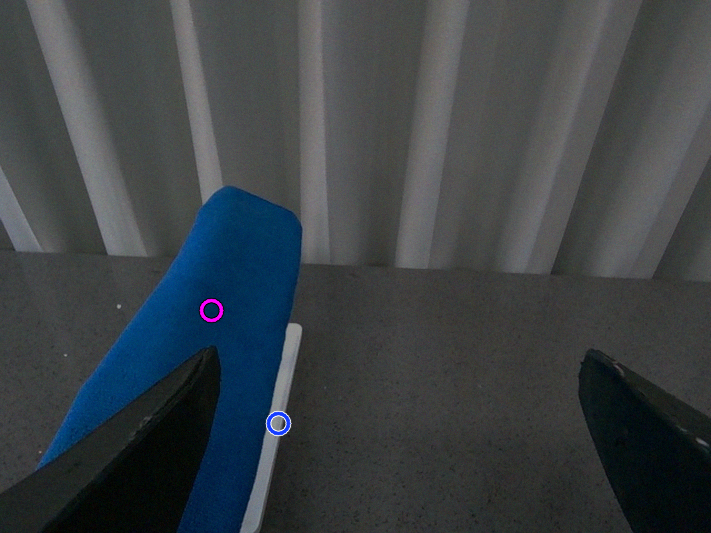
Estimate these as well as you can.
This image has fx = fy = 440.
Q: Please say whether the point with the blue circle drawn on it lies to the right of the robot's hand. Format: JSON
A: {"result": false}
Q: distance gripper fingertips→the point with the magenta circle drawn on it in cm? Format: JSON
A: {"result_cm": 25}
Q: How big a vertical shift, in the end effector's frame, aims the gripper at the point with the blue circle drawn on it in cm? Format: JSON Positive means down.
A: {"down_cm": 26}
